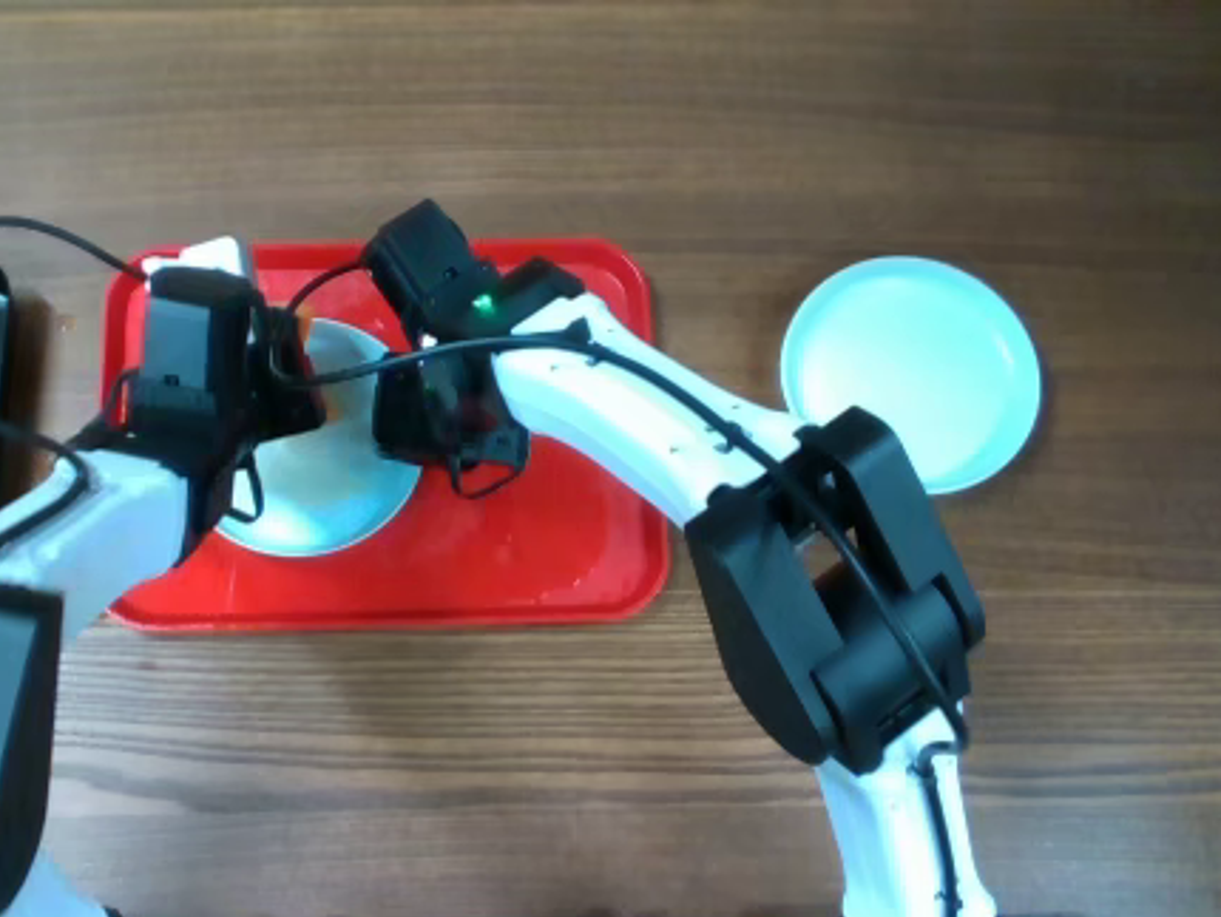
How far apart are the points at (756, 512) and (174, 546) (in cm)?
30.0
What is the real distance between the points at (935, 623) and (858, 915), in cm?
22.3
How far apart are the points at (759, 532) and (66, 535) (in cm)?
28.7
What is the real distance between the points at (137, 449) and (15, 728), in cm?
23.6
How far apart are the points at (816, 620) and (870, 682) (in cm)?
3.8
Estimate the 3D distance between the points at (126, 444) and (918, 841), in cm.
43.4
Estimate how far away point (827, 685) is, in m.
0.519
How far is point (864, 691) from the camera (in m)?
0.523
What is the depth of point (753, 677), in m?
0.547
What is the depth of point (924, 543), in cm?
52.3
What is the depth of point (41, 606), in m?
0.472
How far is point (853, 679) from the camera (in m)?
0.521
